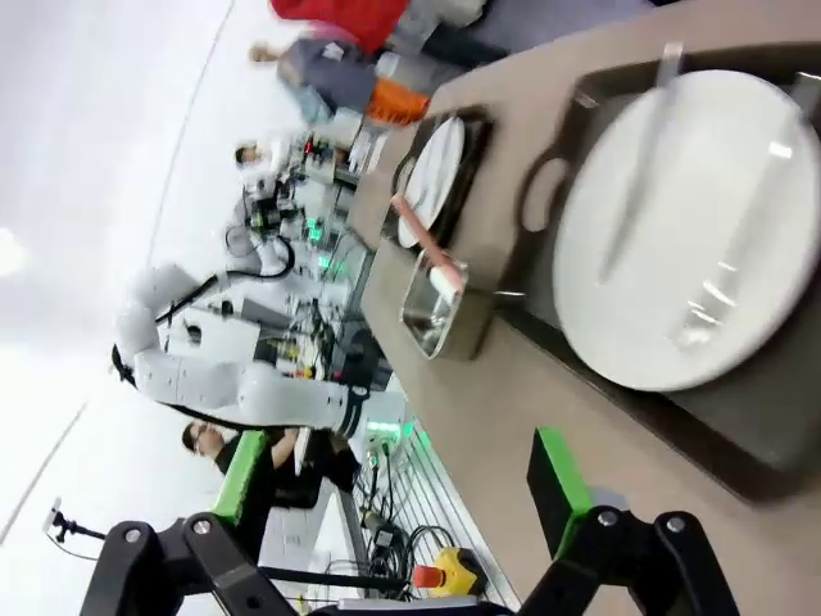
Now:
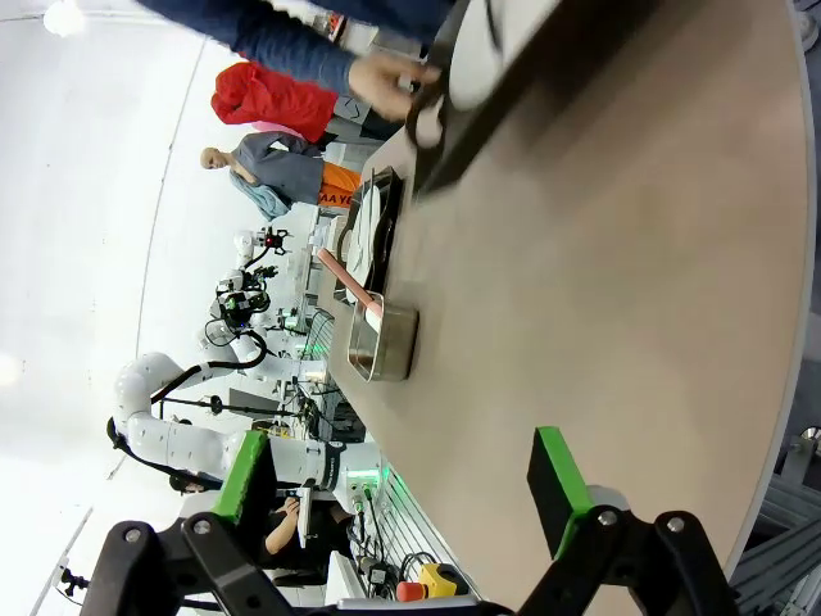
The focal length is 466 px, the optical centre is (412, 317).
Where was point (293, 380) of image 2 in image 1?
[312, 302]
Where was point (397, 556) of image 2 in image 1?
[407, 520]
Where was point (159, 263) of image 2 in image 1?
[189, 155]
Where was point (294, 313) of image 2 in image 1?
[319, 226]
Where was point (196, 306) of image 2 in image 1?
[221, 201]
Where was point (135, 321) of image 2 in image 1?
[156, 211]
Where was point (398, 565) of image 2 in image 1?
[407, 531]
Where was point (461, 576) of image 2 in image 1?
[479, 565]
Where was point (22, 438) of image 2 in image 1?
[26, 320]
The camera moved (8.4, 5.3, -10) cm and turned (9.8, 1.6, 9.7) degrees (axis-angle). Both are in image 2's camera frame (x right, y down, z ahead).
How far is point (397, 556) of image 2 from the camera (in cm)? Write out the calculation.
In image 1: (407, 520)
Lens distortion: too large to triangulate
Estimated depth: about 96.9 cm
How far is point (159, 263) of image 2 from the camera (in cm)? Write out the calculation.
In image 1: (189, 155)
Lens distortion: too large to triangulate
Estimated depth: about 398.7 cm
